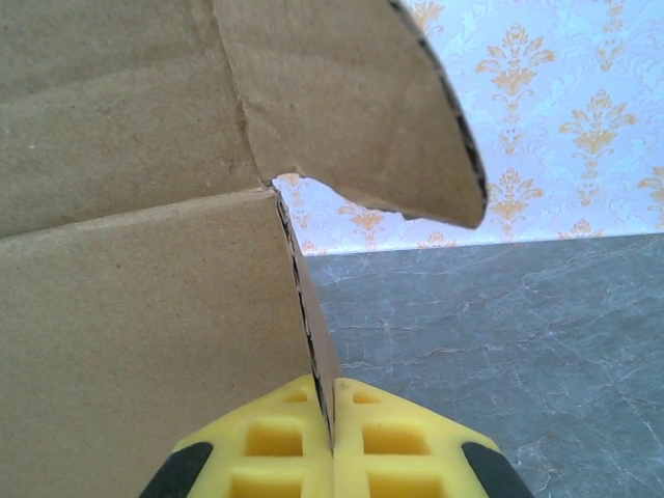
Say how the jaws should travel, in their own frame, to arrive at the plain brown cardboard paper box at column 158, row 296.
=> Left by 1.6in, then up by 0.8in, then forward by 0.4in
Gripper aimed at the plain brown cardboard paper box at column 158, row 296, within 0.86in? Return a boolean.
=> False
